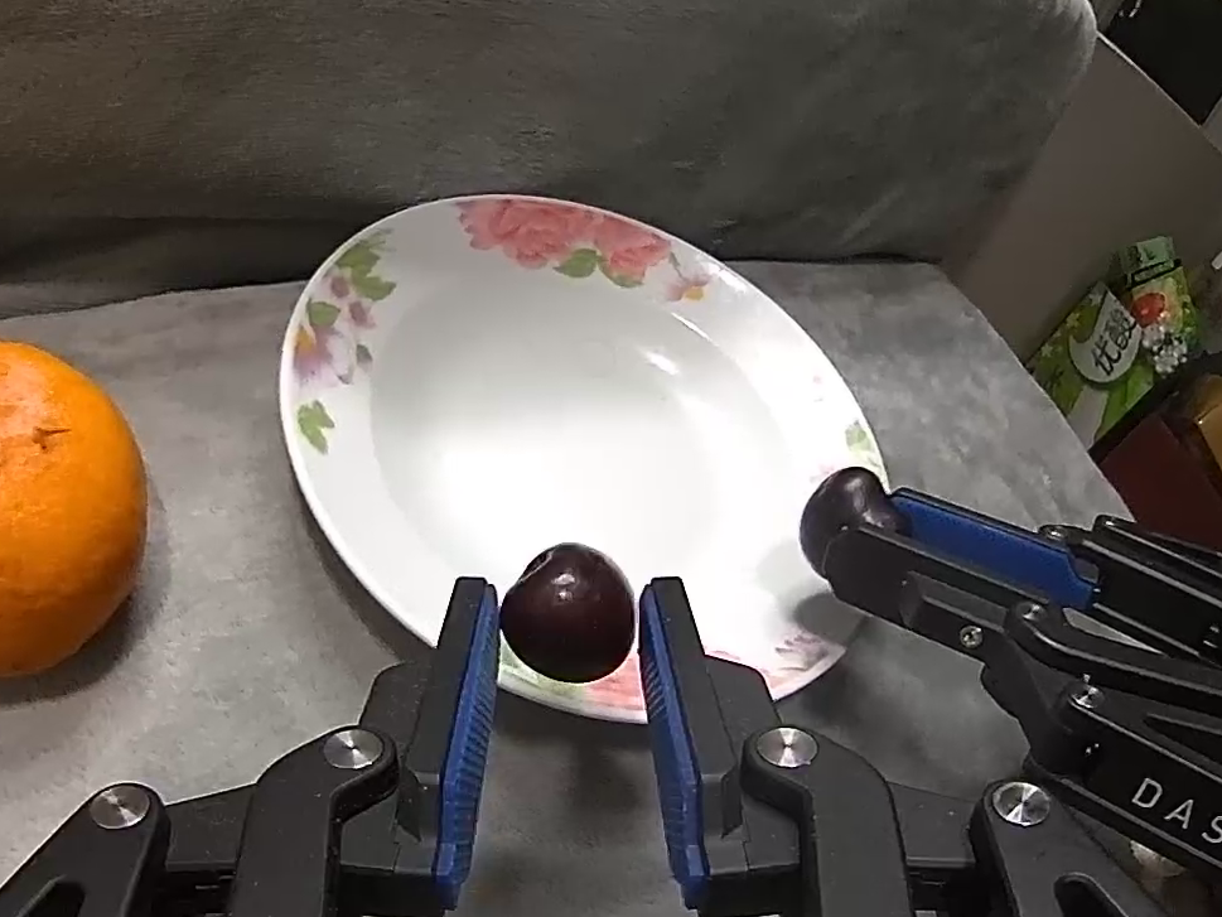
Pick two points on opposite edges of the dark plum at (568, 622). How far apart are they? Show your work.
Real span ≈ 2.2 cm
Edges: (533, 670), (613, 563)
Span in pixels = √((613 - 533)² + (670 - 563)²) = 134 px
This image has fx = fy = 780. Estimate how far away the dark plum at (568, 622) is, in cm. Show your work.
Distance from the camera = focal length · real span / span in pixels = 780 · 2.2 / 134 = 12.8 cm
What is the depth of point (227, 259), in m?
0.227
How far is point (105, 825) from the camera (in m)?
0.061
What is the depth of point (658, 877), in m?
0.155
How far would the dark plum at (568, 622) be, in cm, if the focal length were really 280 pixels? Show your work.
Distance from the camera = focal length · real span / span in pixels = 280 · 2.2 / 134 = 4.6 cm
